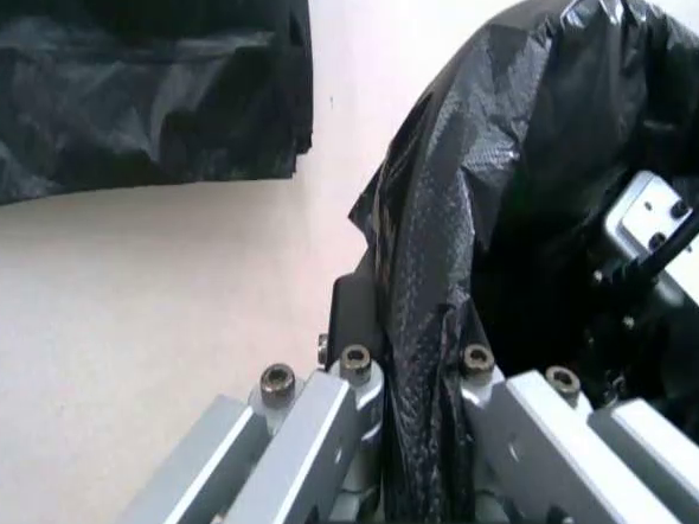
(1) Compared with the surface at (213, 206), is the surface at (595, 161) closer to the camera? Answer yes or no.
Solution: yes
(2) Compared with the surface at (188, 4), is the surface at (605, 172) closer to the camera? Answer yes or no.
Solution: yes
(3) Compared with the surface at (574, 185), is the surface at (315, 300) closer to the camera? Answer yes or no.
Solution: no
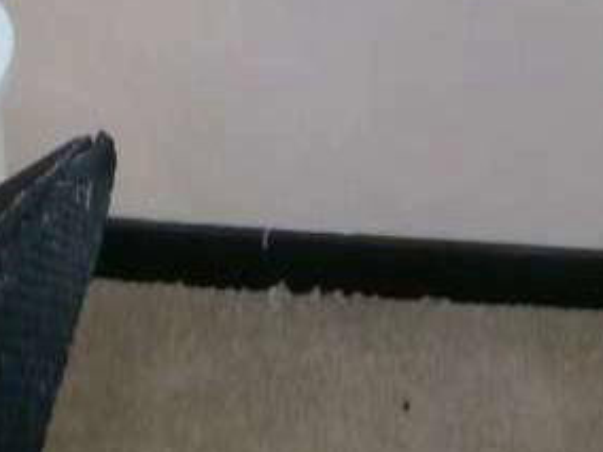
(4) Compared with the surface at (54, 321), is the surface at (226, 272) closer to the camera? Answer yes or no.
Solution: no
